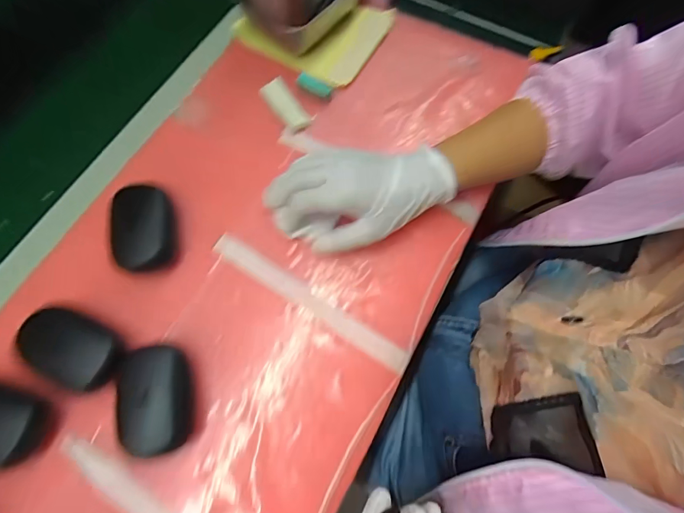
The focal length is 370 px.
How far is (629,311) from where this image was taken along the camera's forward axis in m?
0.201

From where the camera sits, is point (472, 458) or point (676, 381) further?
point (472, 458)

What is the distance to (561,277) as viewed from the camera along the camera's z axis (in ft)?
0.781

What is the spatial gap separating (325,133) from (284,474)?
0.323 metres

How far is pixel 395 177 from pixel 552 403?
0.657 ft

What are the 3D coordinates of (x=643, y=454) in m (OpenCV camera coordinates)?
(0.133, 0.087, 0.163)

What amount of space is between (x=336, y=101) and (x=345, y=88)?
19 millimetres

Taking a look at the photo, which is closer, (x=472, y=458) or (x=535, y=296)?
(x=535, y=296)

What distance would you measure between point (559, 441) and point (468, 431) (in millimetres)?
160

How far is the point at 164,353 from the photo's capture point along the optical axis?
0.983ft

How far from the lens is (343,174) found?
32.4cm

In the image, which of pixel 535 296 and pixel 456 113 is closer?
pixel 535 296

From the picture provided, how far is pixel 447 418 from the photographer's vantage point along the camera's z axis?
0.365 meters

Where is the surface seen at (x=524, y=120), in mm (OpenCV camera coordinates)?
(165, -123, 335)

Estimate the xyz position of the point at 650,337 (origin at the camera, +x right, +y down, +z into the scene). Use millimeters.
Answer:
(155, 41, 186)

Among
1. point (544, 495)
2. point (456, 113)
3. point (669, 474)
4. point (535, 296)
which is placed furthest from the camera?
point (456, 113)

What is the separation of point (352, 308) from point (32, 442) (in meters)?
0.269

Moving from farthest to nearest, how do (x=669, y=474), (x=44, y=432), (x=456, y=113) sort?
(x=456, y=113) → (x=44, y=432) → (x=669, y=474)

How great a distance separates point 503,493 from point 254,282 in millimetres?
246

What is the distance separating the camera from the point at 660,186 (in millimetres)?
210

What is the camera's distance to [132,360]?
0.291 m

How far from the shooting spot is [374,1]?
17.66 inches

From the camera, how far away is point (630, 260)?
216 mm
